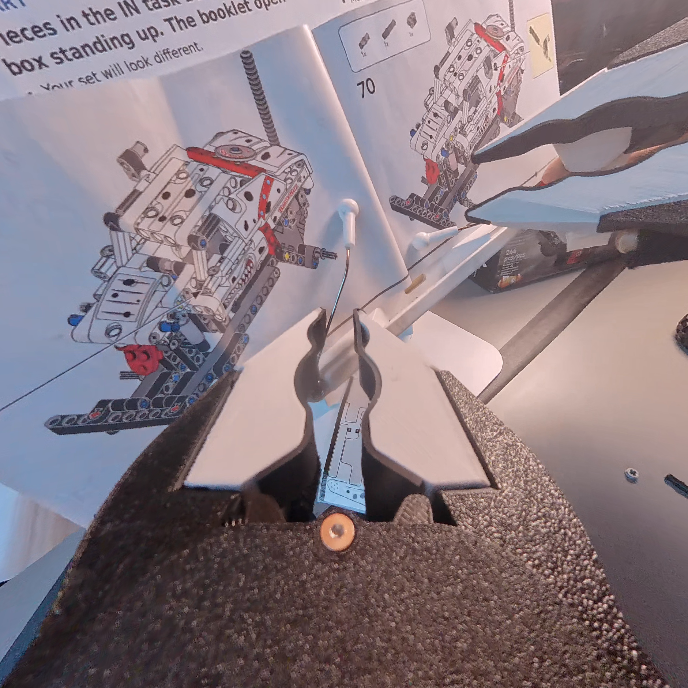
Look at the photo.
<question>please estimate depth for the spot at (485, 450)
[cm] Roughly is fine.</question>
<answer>7 cm</answer>
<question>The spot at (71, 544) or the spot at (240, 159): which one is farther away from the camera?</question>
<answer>the spot at (71, 544)</answer>
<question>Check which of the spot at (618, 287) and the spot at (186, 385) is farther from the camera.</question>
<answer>the spot at (618, 287)</answer>
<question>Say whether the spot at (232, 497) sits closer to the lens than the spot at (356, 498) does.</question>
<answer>yes</answer>
